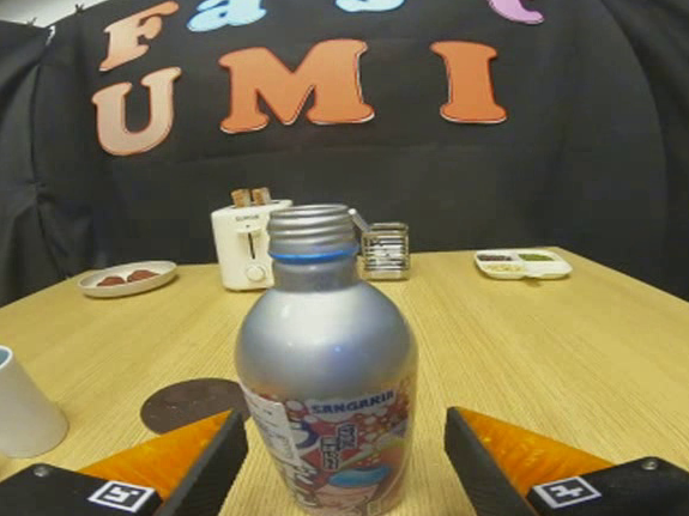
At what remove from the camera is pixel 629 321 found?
1.042 ft

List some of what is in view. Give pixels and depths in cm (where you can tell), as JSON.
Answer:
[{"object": "table", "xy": [612, 362], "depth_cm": 24.2}, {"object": "tray", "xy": [521, 263], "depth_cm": 55.3}, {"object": "toaster", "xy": [245, 248], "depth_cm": 55.4}, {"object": "plate", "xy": [127, 278]}, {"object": "ribbed screw cap", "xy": [310, 229], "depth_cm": 9.5}, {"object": "bottle", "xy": [327, 362], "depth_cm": 9.1}]

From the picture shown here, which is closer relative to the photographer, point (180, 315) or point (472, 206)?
point (180, 315)

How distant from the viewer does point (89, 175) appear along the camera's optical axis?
949mm

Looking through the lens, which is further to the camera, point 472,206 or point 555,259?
point 472,206

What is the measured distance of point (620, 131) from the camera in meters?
0.669

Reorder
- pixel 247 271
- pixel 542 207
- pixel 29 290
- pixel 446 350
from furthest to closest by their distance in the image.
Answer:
pixel 29 290
pixel 542 207
pixel 247 271
pixel 446 350

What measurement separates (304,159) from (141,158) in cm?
44.2

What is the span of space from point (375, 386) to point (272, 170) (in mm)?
835

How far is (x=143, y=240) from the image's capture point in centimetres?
98.3

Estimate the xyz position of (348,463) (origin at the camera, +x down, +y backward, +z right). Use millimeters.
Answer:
(78, -101, 1)

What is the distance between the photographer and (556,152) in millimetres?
743

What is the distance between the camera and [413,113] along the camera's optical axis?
77.7 centimetres

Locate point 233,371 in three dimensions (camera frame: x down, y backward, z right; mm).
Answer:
(113, -295, -87)

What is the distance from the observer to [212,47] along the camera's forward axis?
2.570 ft

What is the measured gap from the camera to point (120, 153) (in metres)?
0.907

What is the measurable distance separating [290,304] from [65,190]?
123.2cm

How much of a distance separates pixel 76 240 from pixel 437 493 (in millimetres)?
1233
